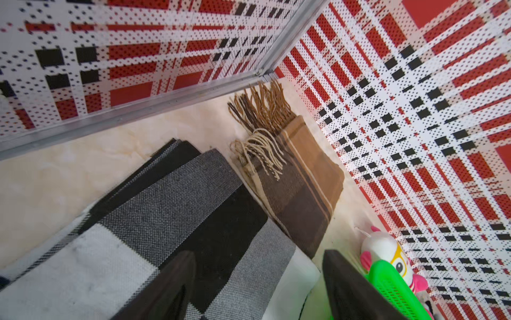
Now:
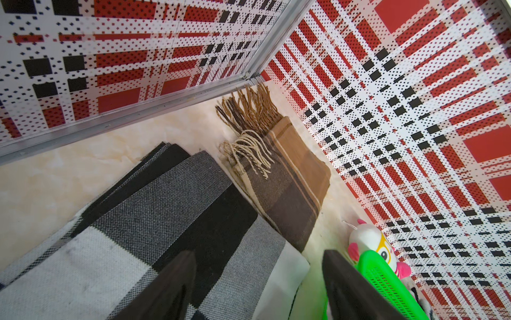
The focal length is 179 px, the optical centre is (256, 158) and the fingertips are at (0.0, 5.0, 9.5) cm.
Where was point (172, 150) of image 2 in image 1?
[182, 147]
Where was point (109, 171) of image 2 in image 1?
[119, 167]
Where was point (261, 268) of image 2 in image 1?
[269, 274]
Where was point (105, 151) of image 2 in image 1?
[116, 146]
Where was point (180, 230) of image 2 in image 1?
[188, 231]
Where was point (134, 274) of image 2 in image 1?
[140, 275]
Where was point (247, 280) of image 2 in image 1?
[255, 286]
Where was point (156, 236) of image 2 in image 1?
[163, 236]
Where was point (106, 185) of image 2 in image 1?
[115, 181]
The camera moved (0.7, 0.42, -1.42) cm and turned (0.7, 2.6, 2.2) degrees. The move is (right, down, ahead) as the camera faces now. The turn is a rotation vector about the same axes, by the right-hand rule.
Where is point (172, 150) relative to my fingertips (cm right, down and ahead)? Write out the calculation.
In image 1: (182, 147)
Lens distortion: small
With the camera's turn undone = (182, 147) rotated by (-0.7, -2.6, -2.2) degrees = (172, 152)
Parallax in y = 152 - 150 = 2 px, too small to triangulate
Estimated depth ≈ 28.5 cm
Right of the camera = (x - centre x) * depth / focal length = (172 - 256) * 28.5 / 179 = -13.4 cm
Down from the camera = (y - centre y) * depth / focal length = (150 - 158) * 28.5 / 179 = -1.3 cm
Offset = (right, down, depth) - fingertips = (-13.4, -1.3, 28.5) - (0.0, 5.0, 9.5) = (-13.4, -6.3, 19.0) cm
Would closing now pinch that exact spot? no
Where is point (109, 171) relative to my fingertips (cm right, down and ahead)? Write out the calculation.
In image 1: (119, 167)
Lens distortion: small
With the camera's turn undone = (119, 167) rotated by (-0.7, -2.6, -2.2) degrees = (106, 175)
Parallax in y = 175 - 171 = 4 px, too small to triangulate
Estimated depth ≈ 24.2 cm
Right of the camera = (x - centre x) * depth / focal length = (109 - 256) * 24.2 / 179 = -19.9 cm
Down from the camera = (y - centre y) * depth / focal length = (171 - 158) * 24.2 / 179 = 1.8 cm
Offset = (right, down, depth) - fingertips = (-19.9, 1.8, 24.2) - (0.0, 5.0, 9.5) = (-19.9, -3.2, 14.7) cm
Would closing now pinch that exact spot? no
